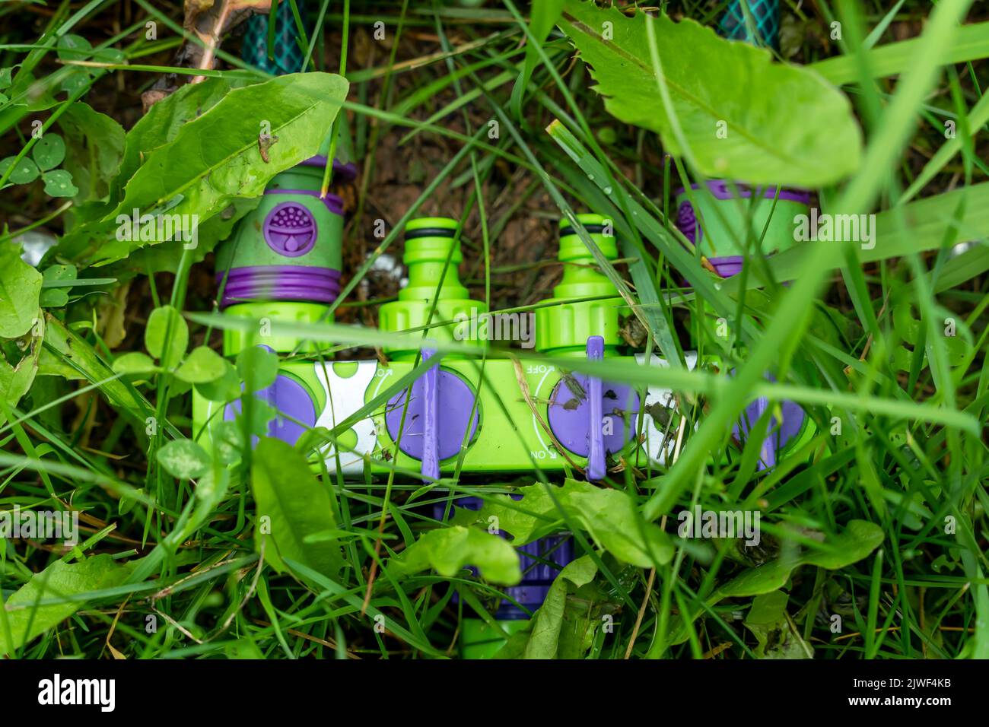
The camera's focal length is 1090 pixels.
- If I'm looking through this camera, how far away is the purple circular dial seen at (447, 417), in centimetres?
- 32.8 cm
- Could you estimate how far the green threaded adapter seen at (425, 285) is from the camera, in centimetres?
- 34.4 cm
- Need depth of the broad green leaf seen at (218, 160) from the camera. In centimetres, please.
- 33.2 cm
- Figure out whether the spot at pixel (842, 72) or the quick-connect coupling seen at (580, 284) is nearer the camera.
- the spot at pixel (842, 72)
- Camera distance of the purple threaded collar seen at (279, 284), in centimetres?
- 34.4 cm
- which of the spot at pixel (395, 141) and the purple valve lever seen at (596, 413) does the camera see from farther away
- the spot at pixel (395, 141)
